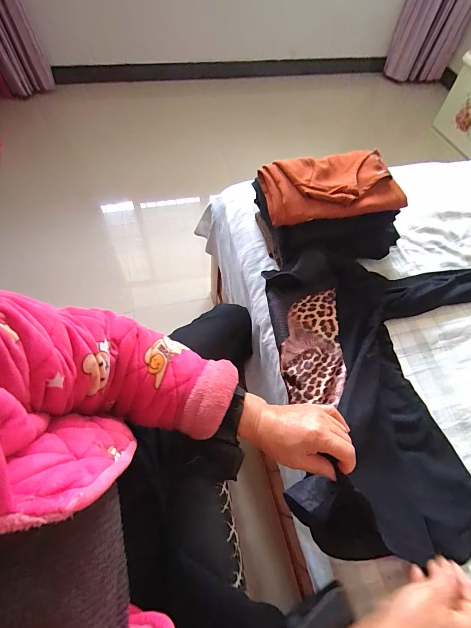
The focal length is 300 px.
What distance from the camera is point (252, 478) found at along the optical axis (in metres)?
1.562

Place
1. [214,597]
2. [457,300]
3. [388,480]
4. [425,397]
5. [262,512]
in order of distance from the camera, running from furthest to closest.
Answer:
[262,512] → [457,300] → [425,397] → [388,480] → [214,597]

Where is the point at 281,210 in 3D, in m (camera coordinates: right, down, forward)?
(0.085, -0.193, 0.563)

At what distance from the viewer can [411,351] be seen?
57.4 cm

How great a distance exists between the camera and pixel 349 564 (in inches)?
16.90

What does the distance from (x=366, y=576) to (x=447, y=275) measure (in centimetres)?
58.3

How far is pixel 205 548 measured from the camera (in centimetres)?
45.6

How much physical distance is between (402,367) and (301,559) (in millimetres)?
518

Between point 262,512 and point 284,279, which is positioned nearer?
point 284,279

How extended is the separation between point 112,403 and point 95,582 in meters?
0.169

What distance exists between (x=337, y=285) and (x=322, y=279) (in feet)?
0.164

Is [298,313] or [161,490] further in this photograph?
[298,313]

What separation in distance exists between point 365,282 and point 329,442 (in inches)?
15.76

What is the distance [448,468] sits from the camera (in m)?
0.475

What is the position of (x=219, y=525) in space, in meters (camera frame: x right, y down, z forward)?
(-0.026, 0.342, 0.488)

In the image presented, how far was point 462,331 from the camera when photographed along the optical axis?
60.5 cm

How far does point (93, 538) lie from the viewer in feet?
0.648

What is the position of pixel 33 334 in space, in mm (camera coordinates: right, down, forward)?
(-157, 16, 234)

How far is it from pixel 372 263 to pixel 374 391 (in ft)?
0.932

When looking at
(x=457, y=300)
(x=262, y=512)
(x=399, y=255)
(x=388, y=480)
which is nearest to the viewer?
(x=388, y=480)

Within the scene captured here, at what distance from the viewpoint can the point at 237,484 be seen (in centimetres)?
146.7

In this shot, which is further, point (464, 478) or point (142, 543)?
point (464, 478)

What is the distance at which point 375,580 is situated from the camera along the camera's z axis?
0.412 metres
